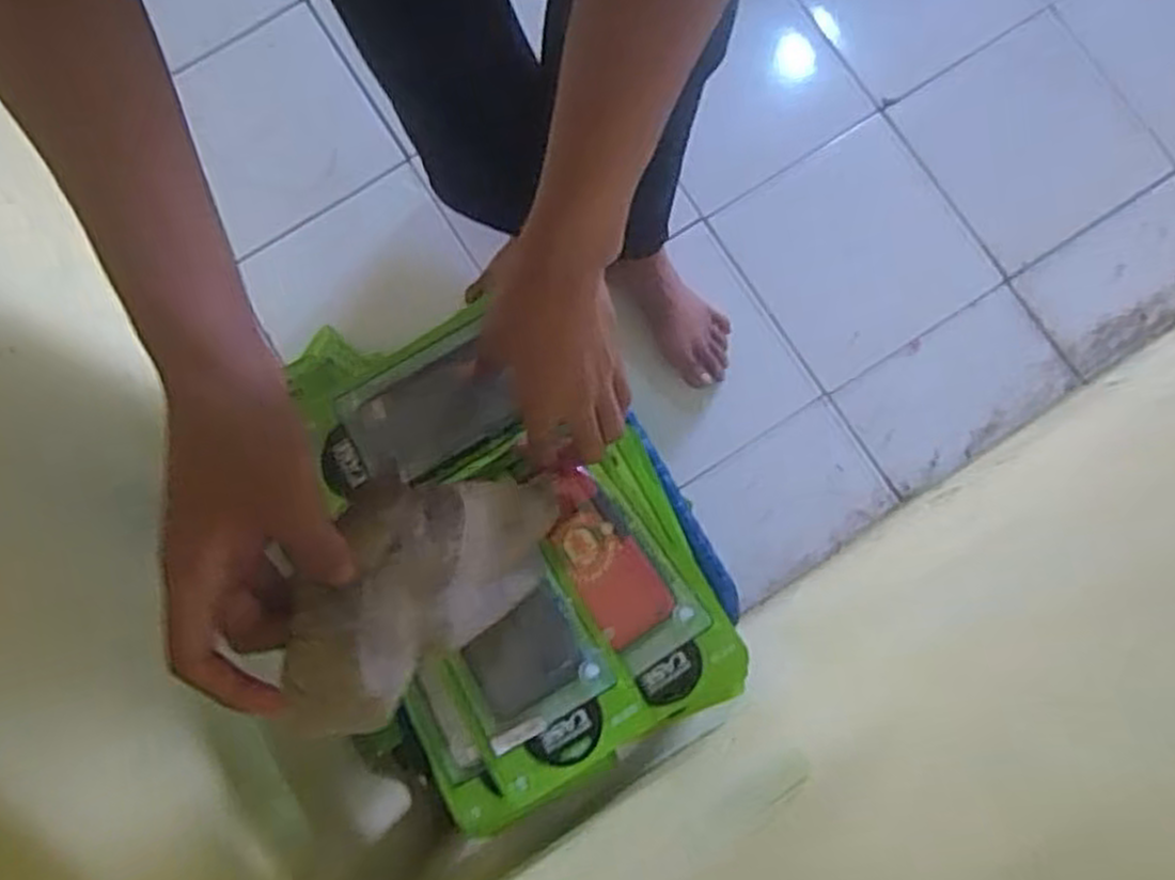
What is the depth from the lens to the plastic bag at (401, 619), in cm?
48.6
